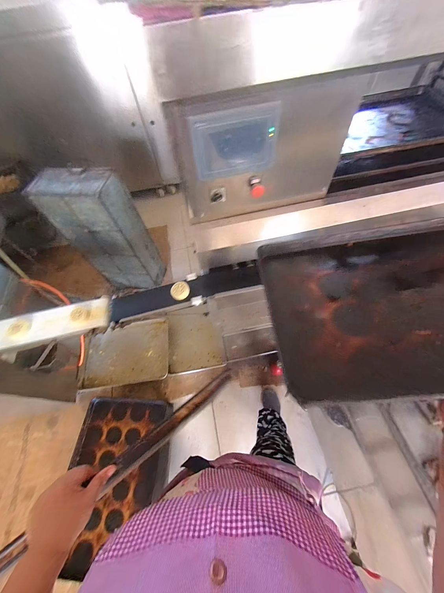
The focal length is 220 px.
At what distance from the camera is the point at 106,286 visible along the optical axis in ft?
5.775

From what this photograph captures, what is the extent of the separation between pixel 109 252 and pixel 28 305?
1.689 feet

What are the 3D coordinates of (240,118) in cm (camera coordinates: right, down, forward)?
(4.5, -43.2, 53.0)

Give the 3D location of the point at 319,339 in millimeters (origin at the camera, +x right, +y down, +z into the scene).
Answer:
(180, 79, 404)

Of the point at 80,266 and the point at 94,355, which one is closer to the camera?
the point at 94,355

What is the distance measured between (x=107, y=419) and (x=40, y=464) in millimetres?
594

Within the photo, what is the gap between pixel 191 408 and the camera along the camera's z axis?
516mm

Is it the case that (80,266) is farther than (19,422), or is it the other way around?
(80,266)

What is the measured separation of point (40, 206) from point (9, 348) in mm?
663

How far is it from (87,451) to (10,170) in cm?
215.1

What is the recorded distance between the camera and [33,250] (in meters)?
1.789

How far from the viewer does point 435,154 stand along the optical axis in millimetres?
886

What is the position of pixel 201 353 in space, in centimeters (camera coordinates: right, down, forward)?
(-13.4, 37.6, 144.5)

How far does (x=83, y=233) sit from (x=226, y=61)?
3.904 feet

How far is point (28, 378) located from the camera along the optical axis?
102.1 centimetres

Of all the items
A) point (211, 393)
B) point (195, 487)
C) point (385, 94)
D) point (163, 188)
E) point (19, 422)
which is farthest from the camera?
point (163, 188)

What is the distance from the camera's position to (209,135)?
54.7cm

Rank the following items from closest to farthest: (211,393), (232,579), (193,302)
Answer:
(232,579) < (211,393) < (193,302)

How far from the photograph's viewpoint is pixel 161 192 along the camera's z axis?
235.8cm

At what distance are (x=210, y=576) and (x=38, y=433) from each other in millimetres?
1593

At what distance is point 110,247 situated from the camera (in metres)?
1.342

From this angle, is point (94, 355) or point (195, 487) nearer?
point (195, 487)

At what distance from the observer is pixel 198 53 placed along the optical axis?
1.378 ft
